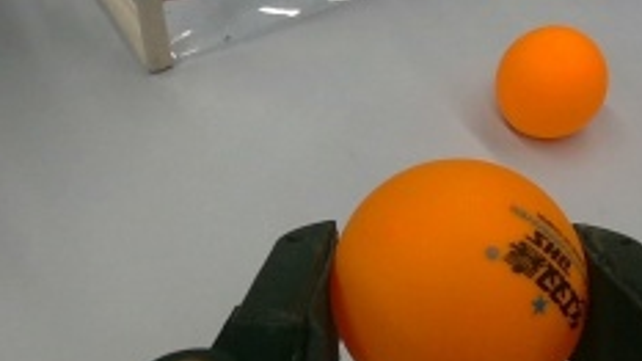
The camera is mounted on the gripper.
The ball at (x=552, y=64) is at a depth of 0.203 metres.
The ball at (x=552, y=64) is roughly 0.038 metres across.
